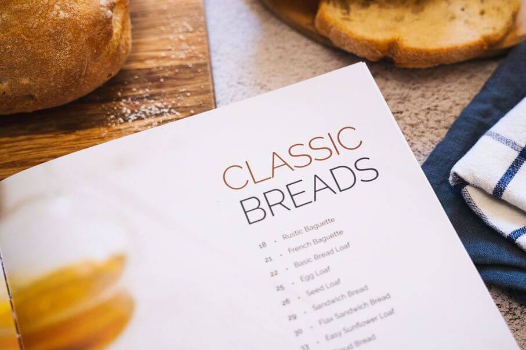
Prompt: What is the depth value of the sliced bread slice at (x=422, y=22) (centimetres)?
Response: 39.3 centimetres.

